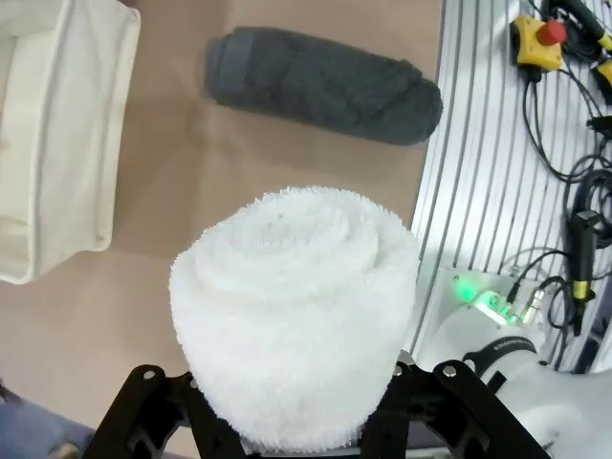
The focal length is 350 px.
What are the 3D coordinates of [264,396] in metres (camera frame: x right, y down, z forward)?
(-0.010, 0.040, 0.079)

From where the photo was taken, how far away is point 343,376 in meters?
0.08

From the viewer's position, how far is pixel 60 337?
0.38m

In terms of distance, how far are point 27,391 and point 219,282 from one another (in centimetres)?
59.9

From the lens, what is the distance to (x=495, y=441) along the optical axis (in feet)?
0.22

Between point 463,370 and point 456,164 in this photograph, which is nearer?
point 463,370

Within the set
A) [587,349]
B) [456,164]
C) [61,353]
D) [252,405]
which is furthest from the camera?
[587,349]

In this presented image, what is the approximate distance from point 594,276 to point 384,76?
1.925 ft

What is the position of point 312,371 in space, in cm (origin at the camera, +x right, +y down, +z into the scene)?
(0.2, 3.1, 7.6)

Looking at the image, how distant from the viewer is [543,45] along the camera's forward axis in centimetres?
38.2

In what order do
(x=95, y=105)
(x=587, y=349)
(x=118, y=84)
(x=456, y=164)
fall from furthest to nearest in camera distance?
1. (x=587, y=349)
2. (x=456, y=164)
3. (x=118, y=84)
4. (x=95, y=105)

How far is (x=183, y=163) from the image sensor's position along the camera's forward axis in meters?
0.34

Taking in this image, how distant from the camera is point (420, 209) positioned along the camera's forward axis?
495mm

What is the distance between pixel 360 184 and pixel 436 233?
0.22 meters

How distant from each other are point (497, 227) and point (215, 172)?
0.43 meters

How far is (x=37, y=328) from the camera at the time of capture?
0.37m

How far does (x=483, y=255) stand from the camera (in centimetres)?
50.2

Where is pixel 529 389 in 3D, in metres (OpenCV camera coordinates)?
(0.250, 0.173, 0.303)

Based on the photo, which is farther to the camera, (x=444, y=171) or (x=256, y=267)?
(x=444, y=171)

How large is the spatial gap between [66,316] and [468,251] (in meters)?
0.59

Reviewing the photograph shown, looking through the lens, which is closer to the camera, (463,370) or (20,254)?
(463,370)

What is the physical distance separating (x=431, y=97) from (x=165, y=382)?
0.921ft

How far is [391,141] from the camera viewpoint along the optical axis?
11.76 inches
